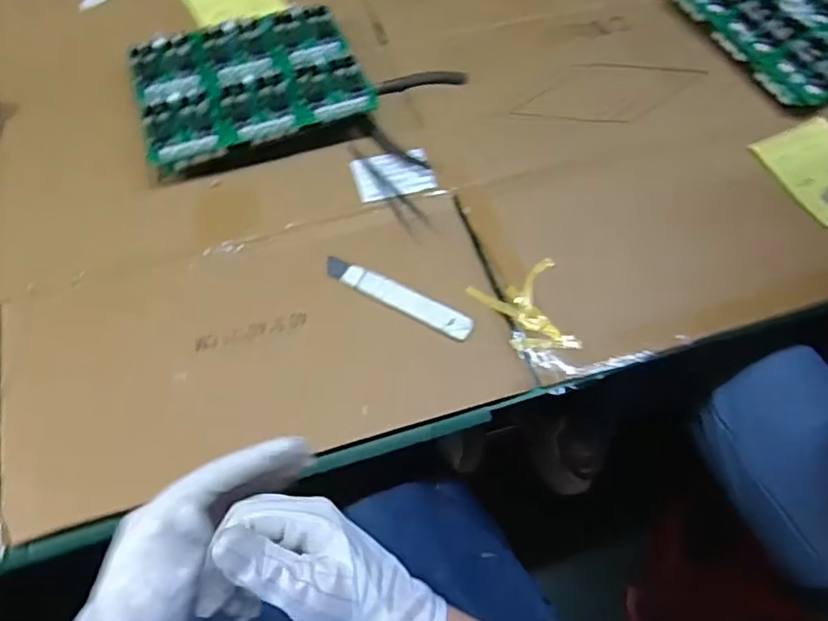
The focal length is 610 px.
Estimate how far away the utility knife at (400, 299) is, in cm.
52.4
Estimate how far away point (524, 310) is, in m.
0.516
